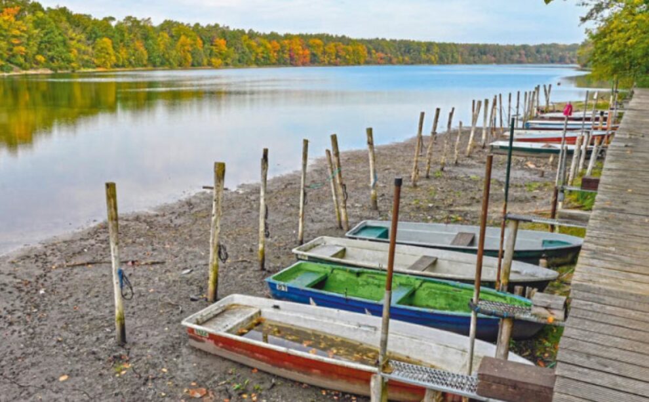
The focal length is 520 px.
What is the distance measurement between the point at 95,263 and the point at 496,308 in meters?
10.7

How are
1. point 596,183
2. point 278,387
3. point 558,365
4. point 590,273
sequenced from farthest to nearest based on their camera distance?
point 596,183
point 278,387
point 590,273
point 558,365

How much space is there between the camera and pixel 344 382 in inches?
293

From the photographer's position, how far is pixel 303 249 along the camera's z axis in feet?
39.8

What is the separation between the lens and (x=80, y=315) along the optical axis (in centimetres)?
1020

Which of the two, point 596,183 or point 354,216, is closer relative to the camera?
point 596,183

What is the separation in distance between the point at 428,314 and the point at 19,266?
1050cm

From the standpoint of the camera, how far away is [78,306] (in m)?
10.6

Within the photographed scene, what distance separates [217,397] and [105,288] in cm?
522

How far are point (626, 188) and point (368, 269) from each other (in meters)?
4.97

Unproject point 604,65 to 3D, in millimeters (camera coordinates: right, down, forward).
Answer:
(16758, -8075, 30969)

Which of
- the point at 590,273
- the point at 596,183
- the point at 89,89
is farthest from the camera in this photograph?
the point at 89,89

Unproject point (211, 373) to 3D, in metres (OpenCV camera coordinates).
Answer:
(-1.80, 2.74, 8.24)

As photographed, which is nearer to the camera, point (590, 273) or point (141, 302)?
point (590, 273)

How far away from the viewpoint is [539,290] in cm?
977

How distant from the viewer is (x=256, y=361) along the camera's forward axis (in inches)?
321

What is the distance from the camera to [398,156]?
93.2 feet

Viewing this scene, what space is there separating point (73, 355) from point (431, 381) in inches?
260

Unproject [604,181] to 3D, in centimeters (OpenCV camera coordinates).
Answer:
(425, -29, 785)

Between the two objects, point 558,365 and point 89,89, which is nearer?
point 558,365

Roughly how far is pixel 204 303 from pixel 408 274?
420cm

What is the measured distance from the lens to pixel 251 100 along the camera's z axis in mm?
60312

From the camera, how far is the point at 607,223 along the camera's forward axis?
6520 millimetres
